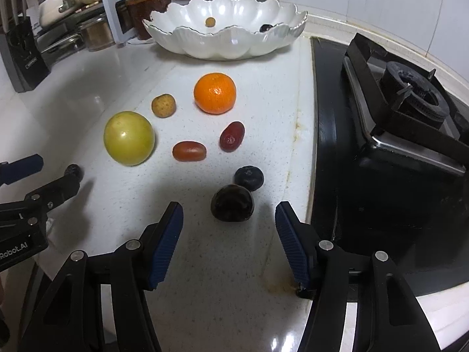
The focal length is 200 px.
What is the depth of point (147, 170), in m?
0.173
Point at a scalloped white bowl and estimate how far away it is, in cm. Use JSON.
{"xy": [179, 30], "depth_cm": 21.3}
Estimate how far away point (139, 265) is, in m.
0.065
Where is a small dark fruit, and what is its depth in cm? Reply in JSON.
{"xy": [232, 204], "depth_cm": 12.9}
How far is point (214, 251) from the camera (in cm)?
13.0
